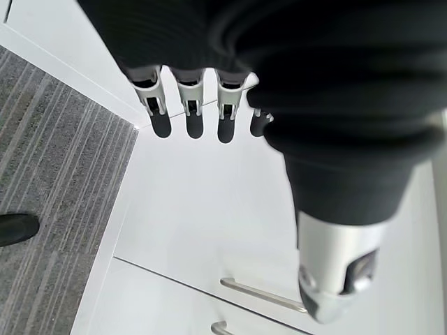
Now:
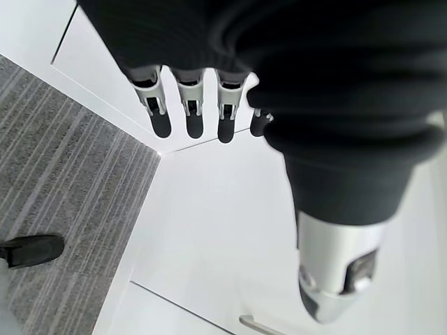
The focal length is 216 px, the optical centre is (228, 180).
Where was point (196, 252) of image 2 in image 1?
[178, 224]
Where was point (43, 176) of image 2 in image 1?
[8, 151]
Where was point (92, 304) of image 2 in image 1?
[75, 281]
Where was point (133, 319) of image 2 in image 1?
[118, 292]
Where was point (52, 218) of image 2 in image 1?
[23, 196]
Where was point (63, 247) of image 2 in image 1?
[39, 226]
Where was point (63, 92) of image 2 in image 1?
[23, 57]
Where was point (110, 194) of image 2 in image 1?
[85, 170]
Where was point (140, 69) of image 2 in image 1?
on the gripper
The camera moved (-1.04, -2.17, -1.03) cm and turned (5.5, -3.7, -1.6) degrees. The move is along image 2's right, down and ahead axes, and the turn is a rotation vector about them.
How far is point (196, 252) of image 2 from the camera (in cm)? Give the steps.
Same point in image 1: (178, 224)
Lens distortion: small
With the camera's turn undone = (178, 224) rotated by (-5.5, 3.7, 1.6) degrees = (190, 244)
Disparity in y = 244 - 252 = -8 px, too small to triangulate
Estimated depth: about 47.7 cm
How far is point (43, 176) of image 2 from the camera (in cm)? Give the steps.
Same point in image 1: (8, 151)
Lens distortion: small
With the camera's turn undone = (8, 151) rotated by (-5.5, 3.7, 1.6) degrees = (37, 167)
Disparity in y = 167 - 176 = -9 px, too small to triangulate
Estimated depth: about 56.0 cm
